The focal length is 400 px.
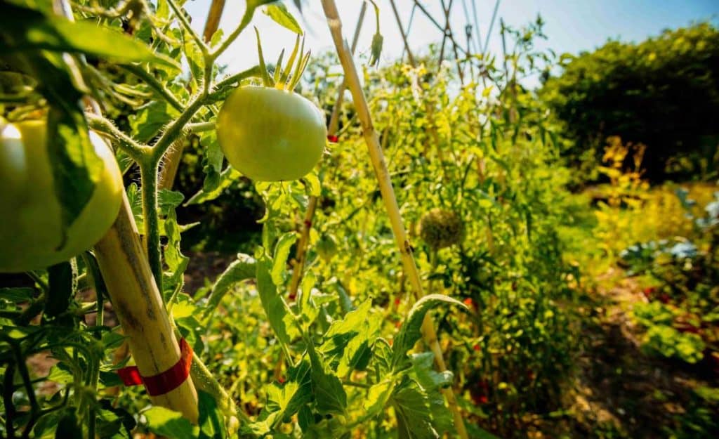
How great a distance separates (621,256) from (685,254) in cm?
51

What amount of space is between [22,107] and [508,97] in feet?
4.07

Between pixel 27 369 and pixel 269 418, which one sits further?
pixel 269 418

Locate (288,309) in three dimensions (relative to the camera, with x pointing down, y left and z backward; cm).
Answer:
(10, 8, -44)

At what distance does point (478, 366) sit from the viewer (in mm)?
1599

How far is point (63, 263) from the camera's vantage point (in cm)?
29

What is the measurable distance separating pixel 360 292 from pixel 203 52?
1293 mm

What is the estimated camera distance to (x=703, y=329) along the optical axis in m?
2.35

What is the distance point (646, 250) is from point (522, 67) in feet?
7.65

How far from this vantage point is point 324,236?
1343 mm

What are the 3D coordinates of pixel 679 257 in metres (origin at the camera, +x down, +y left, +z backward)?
(0.26, -2.19, -2.77)

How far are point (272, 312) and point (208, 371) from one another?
8 cm

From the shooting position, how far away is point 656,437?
1.75 metres

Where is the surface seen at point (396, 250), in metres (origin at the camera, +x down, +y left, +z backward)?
(0.11, -0.13, -1.40)

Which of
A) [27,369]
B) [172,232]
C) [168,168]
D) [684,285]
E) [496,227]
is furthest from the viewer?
[684,285]

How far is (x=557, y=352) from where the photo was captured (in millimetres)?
1665

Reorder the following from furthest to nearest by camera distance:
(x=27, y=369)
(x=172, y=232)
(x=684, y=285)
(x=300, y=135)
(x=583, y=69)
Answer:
(x=583, y=69) → (x=684, y=285) → (x=172, y=232) → (x=300, y=135) → (x=27, y=369)

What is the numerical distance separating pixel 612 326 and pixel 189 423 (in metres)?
3.03

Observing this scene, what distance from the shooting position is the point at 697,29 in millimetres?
10641

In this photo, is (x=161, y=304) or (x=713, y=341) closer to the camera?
(x=161, y=304)

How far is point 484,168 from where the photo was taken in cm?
139

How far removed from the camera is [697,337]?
2160mm
